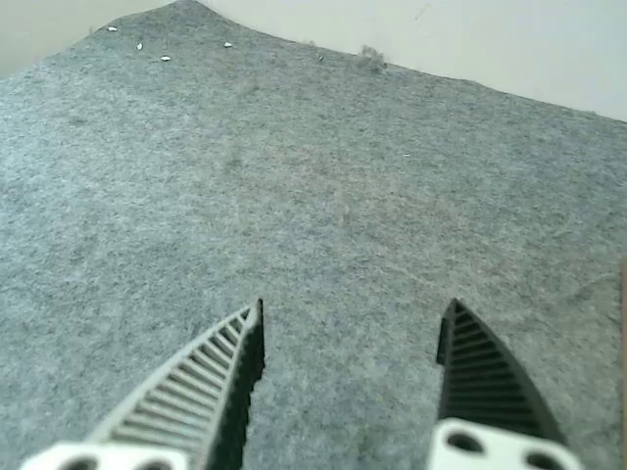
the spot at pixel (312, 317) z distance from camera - 9 inches
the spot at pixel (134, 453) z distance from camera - 3 inches
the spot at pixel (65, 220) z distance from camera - 10 inches
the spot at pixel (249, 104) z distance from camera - 13 inches
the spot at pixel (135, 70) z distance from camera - 14 inches
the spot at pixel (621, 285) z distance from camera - 10 inches
